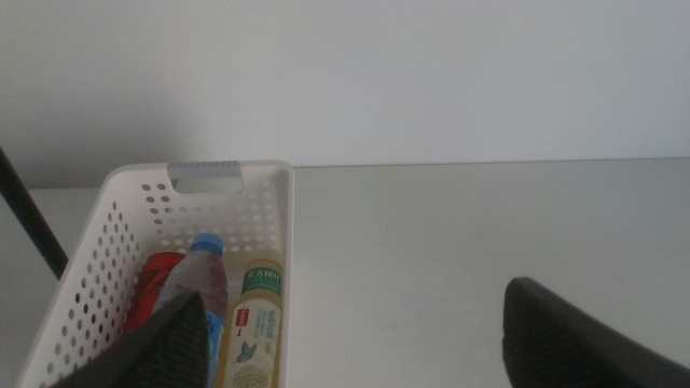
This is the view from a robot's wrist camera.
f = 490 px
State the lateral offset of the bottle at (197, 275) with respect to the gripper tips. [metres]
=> About 0.138 metres left, I think.
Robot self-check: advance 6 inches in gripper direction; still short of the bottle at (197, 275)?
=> yes
